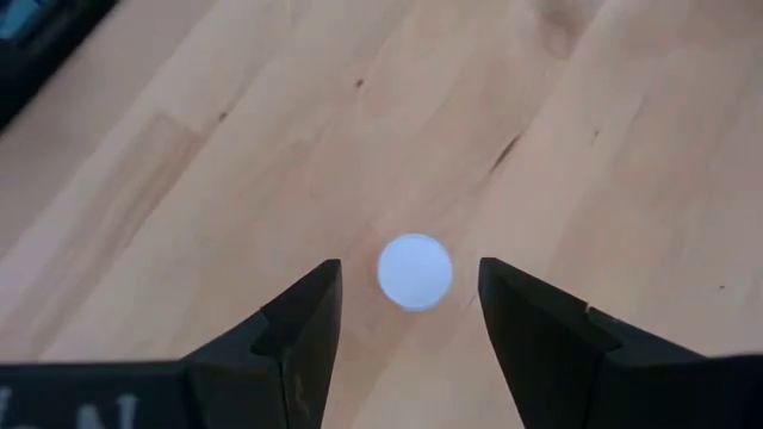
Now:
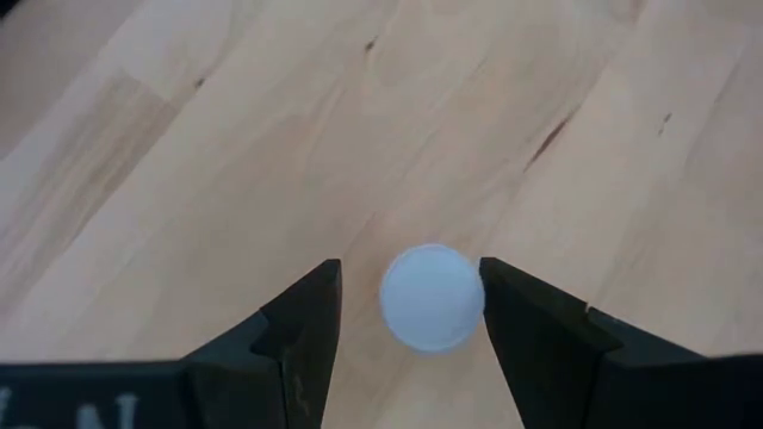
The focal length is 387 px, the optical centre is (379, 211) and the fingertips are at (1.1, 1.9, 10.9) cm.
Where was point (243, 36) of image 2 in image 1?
[257, 77]
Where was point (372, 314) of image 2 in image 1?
[371, 291]
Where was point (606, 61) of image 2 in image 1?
[547, 92]
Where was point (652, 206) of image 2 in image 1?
[587, 203]
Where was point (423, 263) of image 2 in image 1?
[409, 247]
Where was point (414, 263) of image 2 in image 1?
[402, 248]
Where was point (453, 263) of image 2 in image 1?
[432, 246]
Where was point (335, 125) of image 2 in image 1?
[334, 148]
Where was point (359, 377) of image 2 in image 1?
[360, 346]
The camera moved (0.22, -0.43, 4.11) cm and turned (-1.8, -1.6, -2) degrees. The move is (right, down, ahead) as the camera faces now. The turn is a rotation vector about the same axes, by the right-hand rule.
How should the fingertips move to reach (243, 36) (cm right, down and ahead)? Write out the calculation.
Match in image 1: (257, 77)
Lens distortion: small
With the camera's turn undone = (257, 77) rotated by (1.8, 1.6, 2) degrees = (272, 60)
Disparity in x = 272 - 243 = 29 px
Pixels from centre = 272 - 379 = -107 px
Depth = (focal length · move right - pixels from centre · move ahead) / disparity = (387 · 0.22 - (-107) · 4.11) / 29 = (85.14 - (-439.77)) / 29 = 524.91 / 29 = 18.1 cm
Right of the camera = (x - centre x) · depth / focal length = (243 - 379) · 18.1 / 387 = -6.4 cm
Down from the camera = (y - centre y) · depth / focal length = (36 - 211) · 18.1 / 387 = -8.2 cm
Offset = (right, down, depth) - fingertips = (-6.4, -8.2, 18.1) - (1.1, 1.9, 10.9) = (-7.5, -10.1, 7.2) cm
Between the fingers? no
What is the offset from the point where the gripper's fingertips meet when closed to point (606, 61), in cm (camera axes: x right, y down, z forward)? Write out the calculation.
Match in image 1: (547, 92)
Lens distortion: small
With the camera's turn undone = (547, 92) rotated by (1.8, 1.6, 2) degrees = (566, 83)
Disparity in x = 566 - 606 = -40 px
Pixels from centre = 566 - 379 = 187 px
Depth = (focal length · move right - pixels from centre · move ahead) / disparity = (387 · 0.22 - 187 · 4.11) / (-40) = (85.14 - 768.57) / (-40) = -683.43 / (-40) = 17.1 cm
Right of the camera ≈ 10.2 cm
Down from the camera ≈ -6.7 cm
Offset = (right, down, depth) - fingertips = (10.2, -6.7, 17.1) - (1.1, 1.9, 10.9) = (9.1, -8.6, 6.2) cm
Between the fingers? no
